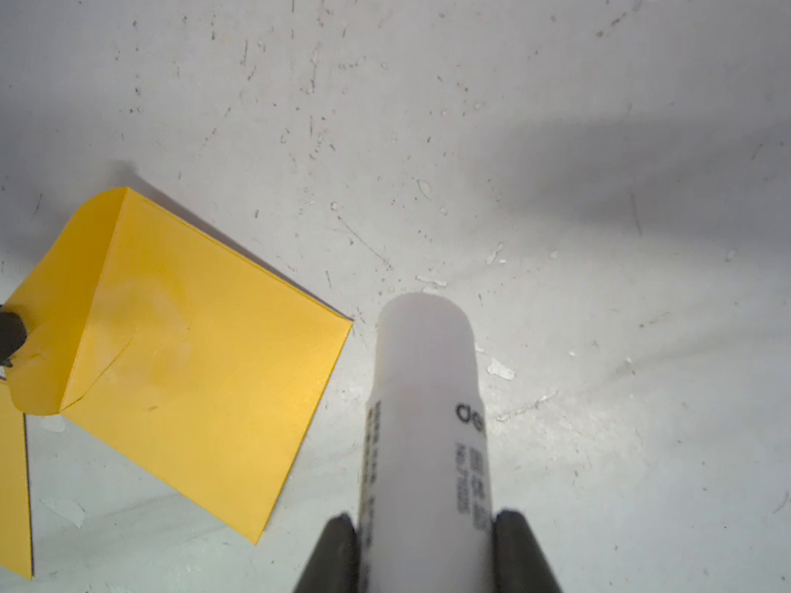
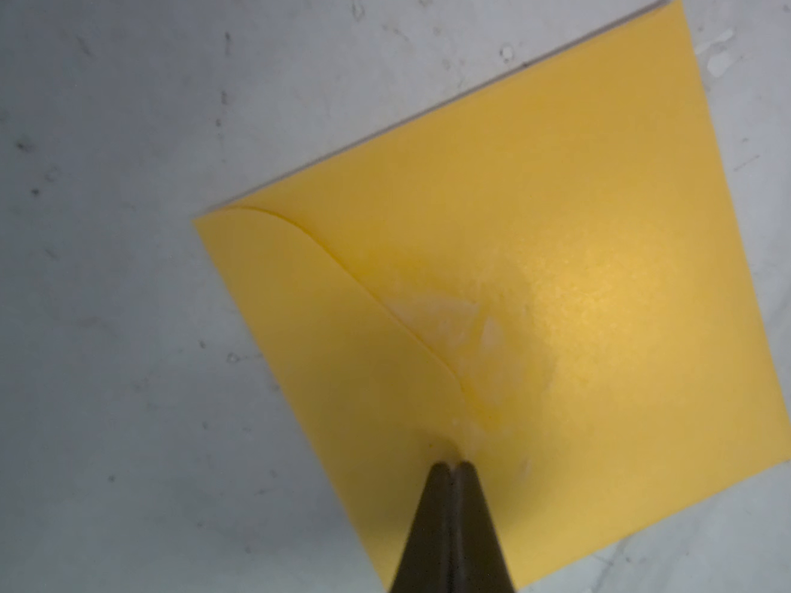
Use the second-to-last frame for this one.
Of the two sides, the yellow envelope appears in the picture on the left.
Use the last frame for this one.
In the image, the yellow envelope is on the right.
